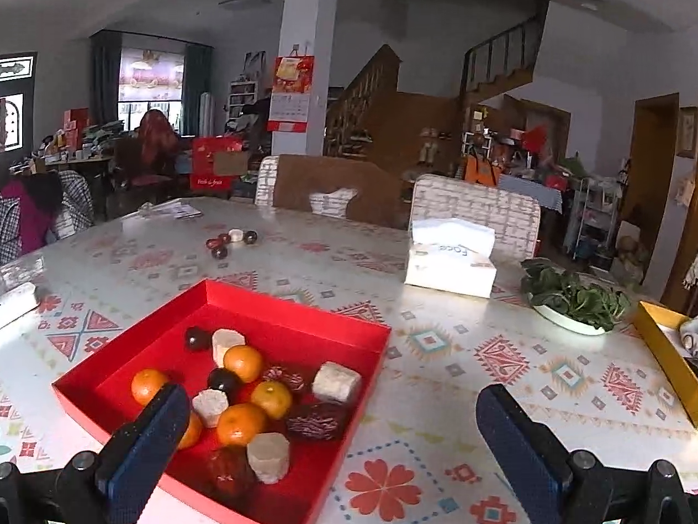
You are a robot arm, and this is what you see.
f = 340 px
[INFO] the tissue box near (x=444, y=267) - width: 7.1 centimetres
[INFO] direct distance the red tray near (x=279, y=517)–the tissue box near (x=444, y=267): 40.5 centimetres
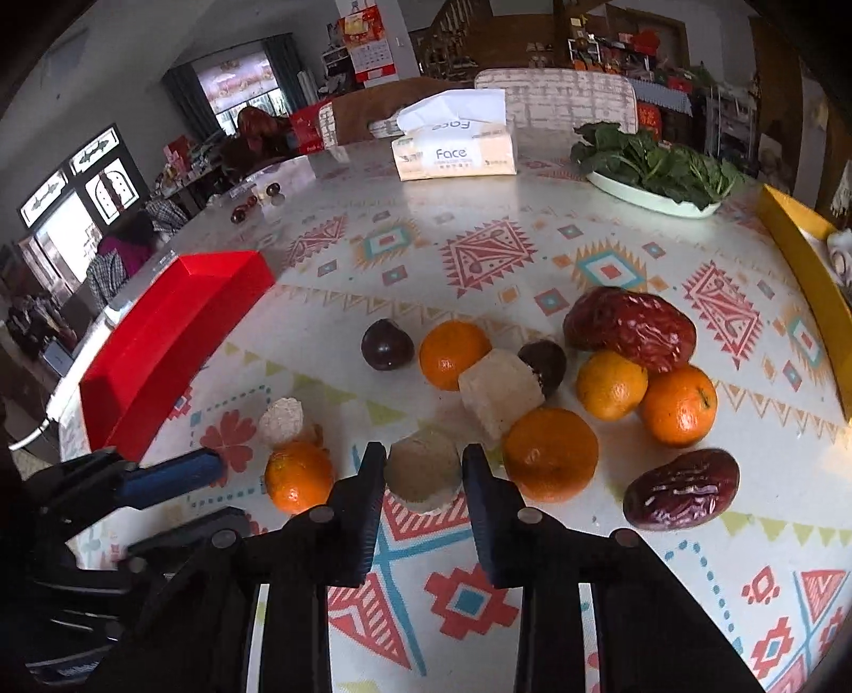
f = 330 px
[INFO] the dark brown oblong fruit near (x=386, y=347) - width: 2.7 centimetres
[INFO] direct distance the dark brown oblong fruit near (x=386, y=347)–the red tray near (x=146, y=364): 29.3 centimetres
